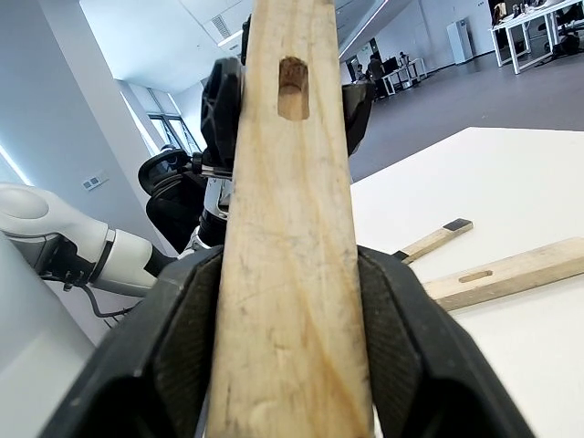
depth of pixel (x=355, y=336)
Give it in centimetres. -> 7.3
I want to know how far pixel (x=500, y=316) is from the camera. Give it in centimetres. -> 25.8
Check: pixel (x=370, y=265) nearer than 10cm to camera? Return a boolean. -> true
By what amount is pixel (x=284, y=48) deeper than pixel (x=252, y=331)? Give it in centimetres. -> 4.4
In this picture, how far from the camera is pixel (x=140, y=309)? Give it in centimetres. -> 6.1
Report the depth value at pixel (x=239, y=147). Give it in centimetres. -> 9.8
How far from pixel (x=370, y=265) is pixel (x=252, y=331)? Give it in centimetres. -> 3.6
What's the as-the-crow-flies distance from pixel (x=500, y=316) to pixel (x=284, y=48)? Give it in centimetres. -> 28.8
